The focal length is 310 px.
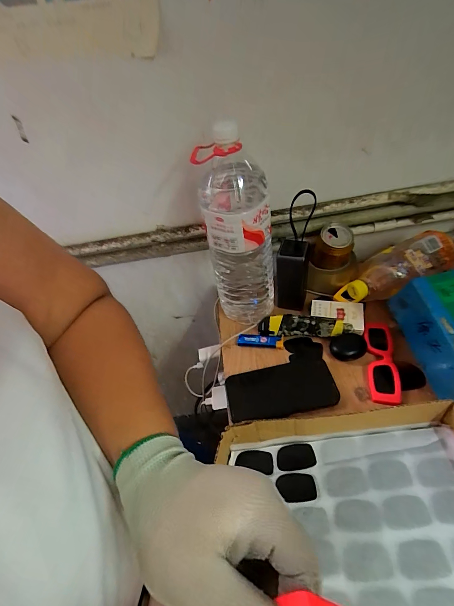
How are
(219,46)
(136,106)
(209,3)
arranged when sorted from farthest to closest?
1. (136,106)
2. (219,46)
3. (209,3)

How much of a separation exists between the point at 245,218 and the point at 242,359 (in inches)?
9.76

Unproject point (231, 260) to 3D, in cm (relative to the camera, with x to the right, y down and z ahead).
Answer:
(0.7, -6.6, 47.7)

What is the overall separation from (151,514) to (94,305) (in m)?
0.206

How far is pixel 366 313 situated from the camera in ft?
1.877

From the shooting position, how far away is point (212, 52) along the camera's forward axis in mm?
321

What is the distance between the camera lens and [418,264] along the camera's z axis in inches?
20.00

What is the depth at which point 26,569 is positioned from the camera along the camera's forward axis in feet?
0.581

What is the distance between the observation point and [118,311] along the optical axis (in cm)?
33.0

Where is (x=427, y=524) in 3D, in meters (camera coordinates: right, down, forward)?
(0.220, 0.243, 0.336)

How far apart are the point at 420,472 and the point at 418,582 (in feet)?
0.353

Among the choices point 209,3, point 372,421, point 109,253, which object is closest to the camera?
point 209,3

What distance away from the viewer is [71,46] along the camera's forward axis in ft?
1.300

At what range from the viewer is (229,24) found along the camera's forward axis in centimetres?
24.6

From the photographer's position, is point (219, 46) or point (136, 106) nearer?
point (219, 46)

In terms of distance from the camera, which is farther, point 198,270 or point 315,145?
point 198,270

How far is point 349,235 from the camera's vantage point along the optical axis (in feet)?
1.808

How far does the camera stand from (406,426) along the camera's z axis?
0.405 m

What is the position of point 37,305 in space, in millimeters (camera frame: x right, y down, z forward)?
(-162, 2, 261)

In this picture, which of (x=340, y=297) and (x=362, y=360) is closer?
(x=362, y=360)

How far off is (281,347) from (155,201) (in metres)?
0.343

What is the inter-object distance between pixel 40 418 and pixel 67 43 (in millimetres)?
459

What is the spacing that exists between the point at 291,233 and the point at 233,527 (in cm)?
49.8
